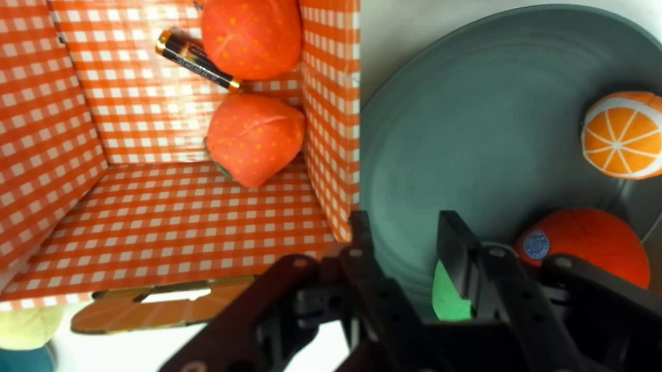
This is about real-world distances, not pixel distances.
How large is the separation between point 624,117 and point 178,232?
0.264 meters

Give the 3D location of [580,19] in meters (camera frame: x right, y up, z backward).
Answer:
(0.142, 0.097, -0.218)

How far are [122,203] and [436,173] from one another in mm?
210

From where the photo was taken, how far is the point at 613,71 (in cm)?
23.6

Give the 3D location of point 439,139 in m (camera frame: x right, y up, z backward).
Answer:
(0.075, 0.034, -0.266)

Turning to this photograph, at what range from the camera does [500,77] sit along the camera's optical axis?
0.248 metres

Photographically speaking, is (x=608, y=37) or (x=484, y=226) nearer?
(x=608, y=37)

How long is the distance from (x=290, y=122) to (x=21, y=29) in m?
0.145

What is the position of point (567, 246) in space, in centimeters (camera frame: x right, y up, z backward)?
(15.4, -3.9, -25.0)

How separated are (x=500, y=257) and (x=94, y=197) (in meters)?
0.231

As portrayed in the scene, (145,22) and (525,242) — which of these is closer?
(145,22)

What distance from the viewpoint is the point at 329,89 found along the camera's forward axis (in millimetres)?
176

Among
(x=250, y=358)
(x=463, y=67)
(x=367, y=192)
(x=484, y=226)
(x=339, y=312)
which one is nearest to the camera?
(x=250, y=358)

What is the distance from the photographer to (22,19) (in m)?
0.196

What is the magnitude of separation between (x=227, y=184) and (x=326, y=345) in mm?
201

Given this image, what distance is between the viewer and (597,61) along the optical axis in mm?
235

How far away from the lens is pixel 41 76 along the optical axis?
0.206 metres

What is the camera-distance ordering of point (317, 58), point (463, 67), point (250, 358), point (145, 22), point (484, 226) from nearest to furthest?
point (250, 358)
point (317, 58)
point (145, 22)
point (463, 67)
point (484, 226)

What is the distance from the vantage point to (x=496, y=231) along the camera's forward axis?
30.2 centimetres

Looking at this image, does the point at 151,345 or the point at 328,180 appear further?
the point at 151,345

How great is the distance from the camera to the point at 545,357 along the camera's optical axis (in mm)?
74

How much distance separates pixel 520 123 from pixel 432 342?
229 mm

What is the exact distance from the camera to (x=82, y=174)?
0.233 m
